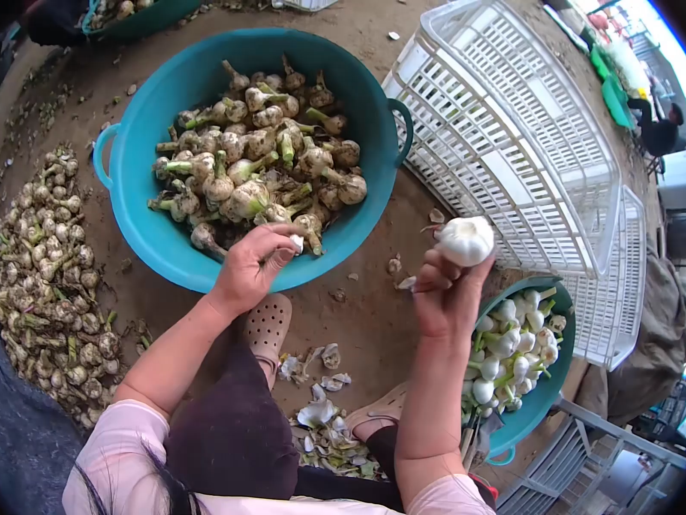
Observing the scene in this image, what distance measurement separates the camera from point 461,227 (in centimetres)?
24.4

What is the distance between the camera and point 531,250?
1.705 feet

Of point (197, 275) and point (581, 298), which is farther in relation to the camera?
point (581, 298)

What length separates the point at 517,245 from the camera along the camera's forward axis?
556 mm

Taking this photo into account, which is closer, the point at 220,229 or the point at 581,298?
the point at 220,229

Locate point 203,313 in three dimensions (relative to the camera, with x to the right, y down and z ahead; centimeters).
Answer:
(-16.6, 6.7, 28.1)

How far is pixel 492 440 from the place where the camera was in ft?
2.18

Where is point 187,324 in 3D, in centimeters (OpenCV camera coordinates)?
(-18.9, 8.1, 27.5)

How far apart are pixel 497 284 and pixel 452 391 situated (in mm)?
571

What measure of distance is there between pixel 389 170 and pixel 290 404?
22.99 inches

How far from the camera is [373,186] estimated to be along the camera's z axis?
1.521 ft

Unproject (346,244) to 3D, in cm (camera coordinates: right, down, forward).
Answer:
(0.6, -2.2, 43.8)

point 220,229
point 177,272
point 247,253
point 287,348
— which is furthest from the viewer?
point 287,348

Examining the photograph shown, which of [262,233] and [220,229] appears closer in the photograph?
[262,233]

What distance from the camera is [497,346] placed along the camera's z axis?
0.54 meters

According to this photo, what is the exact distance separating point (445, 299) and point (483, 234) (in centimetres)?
8.6

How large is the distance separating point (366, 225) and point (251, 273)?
220mm

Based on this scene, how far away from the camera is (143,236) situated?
374 millimetres

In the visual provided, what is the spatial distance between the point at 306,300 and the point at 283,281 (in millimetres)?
197

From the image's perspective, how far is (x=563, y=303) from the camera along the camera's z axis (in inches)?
22.37

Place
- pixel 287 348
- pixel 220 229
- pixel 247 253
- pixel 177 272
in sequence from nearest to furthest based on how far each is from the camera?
pixel 247 253, pixel 177 272, pixel 220 229, pixel 287 348

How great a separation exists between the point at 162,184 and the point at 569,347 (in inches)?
48.93

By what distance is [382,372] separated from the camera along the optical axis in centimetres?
64.9
